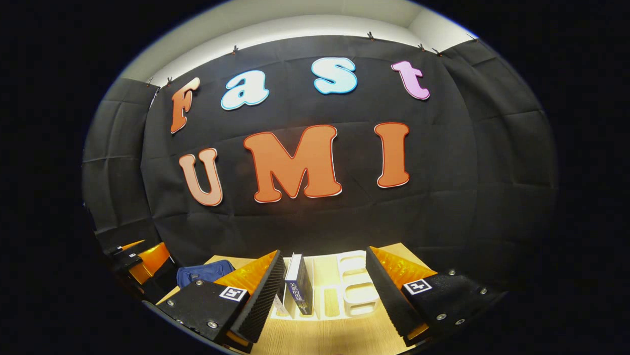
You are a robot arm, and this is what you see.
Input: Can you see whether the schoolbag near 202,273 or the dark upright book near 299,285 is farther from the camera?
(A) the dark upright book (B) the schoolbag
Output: (B) the schoolbag
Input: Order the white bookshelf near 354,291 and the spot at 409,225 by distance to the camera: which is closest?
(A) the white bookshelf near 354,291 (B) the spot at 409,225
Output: (A) the white bookshelf near 354,291
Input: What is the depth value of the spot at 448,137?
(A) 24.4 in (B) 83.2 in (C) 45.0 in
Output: (A) 24.4 in
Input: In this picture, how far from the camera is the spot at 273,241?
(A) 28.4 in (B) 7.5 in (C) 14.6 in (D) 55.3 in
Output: (A) 28.4 in
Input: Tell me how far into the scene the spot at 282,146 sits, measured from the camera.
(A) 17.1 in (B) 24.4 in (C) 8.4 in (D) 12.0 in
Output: (B) 24.4 in
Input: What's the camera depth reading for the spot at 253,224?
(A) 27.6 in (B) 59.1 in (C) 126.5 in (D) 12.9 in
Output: (A) 27.6 in
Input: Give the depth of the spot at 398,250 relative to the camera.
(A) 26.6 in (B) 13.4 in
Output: (A) 26.6 in
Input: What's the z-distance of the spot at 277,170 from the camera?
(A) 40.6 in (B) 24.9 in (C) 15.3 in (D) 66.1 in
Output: (B) 24.9 in
